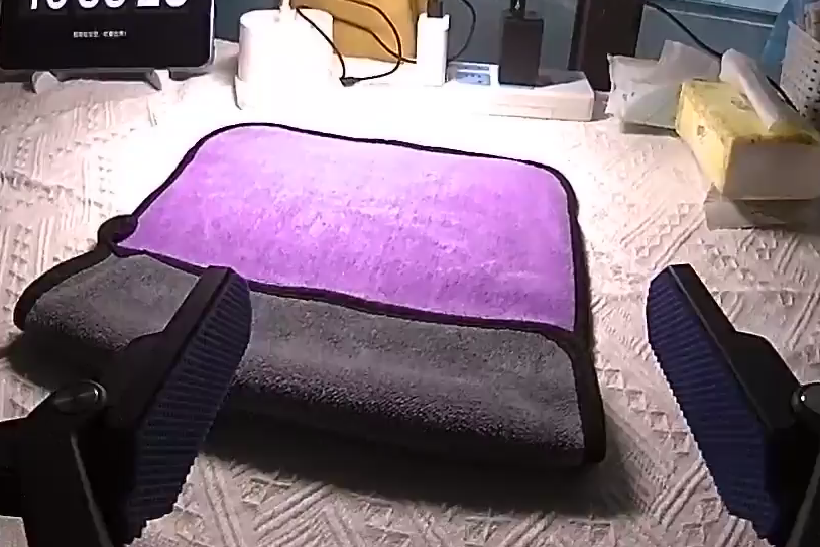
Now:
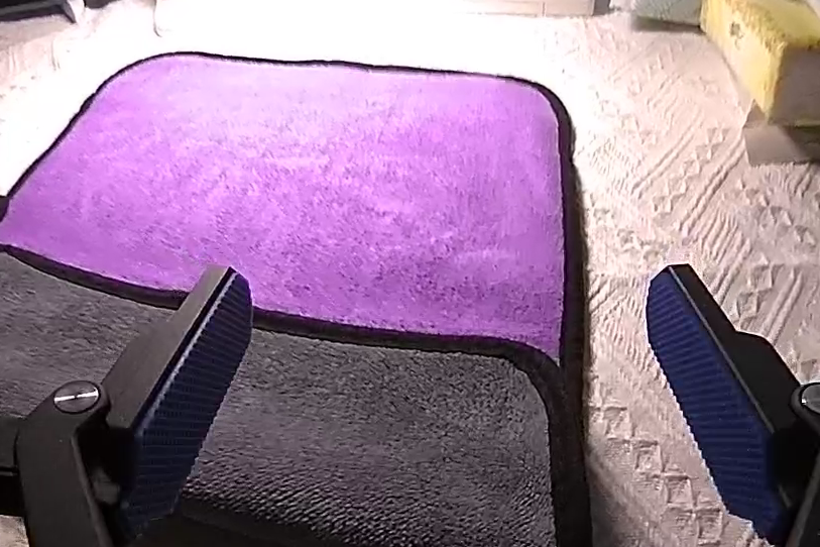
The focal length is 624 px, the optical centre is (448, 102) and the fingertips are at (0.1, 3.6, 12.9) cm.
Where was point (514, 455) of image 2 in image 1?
[550, 384]
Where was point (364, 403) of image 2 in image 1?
[446, 357]
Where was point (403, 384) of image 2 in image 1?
[471, 346]
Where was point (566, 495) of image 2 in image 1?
[587, 408]
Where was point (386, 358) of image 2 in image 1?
[458, 332]
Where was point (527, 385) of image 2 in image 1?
[556, 348]
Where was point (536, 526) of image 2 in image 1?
[569, 420]
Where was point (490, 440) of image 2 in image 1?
[533, 378]
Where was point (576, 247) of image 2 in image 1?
[582, 275]
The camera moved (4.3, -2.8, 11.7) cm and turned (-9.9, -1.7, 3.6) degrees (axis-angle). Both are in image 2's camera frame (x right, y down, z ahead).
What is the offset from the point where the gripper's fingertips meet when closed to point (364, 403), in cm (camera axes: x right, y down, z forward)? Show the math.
Match in image 1: (446, 357)
Lens distortion: large, but it mostly cancels out here
With the camera's turn undone = (446, 357) rotated by (9.9, 1.7, -3.6) degrees = (476, 238)
Disparity in y = 238 - 403 = -165 px
Pixels from centre = 238 - 102 = 136 px
Depth = (focal length * move down - pixels from centre * move ahead) / disparity = (624 * (-2.8) - 136 * 11.7) / (-165) = (-1747.2 - 1591.2) / (-165) = -3338.4 / (-165) = 20.2 cm
Right of the camera ~ -3.0 cm
Down from the camera ~ 10.7 cm
From the fingertips = (right, down, depth) - fingertips = (-3.0, 10.7, 20.2) - (0.1, 3.6, 12.9) = (-3.1, 7.1, 7.3) cm
Between the fingers? no
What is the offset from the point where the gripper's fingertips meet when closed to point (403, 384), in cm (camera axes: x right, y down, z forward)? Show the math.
Match in image 1: (471, 346)
Lens distortion: large, but it mostly cancels out here
With the camera's turn undone = (471, 346) rotated by (9.9, 1.7, -3.6) degrees = (499, 226)
Disparity in y = 226 - 384 = -158 px
Pixels from centre = 226 - 102 = 124 px
Depth = (focal length * move down - pixels from centre * move ahead) / disparity = (624 * (-2.8) - 124 * 11.7) / (-158) = (-1747.2 - 1450.8) / (-158) = -3198 / (-158) = 20.2 cm
Right of the camera ~ -1.6 cm
Down from the camera ~ 9.9 cm
From the fingertips = (right, down, depth) - fingertips = (-1.6, 9.9, 20.2) - (0.1, 3.6, 12.9) = (-1.7, 6.3, 7.3) cm
Between the fingers? no
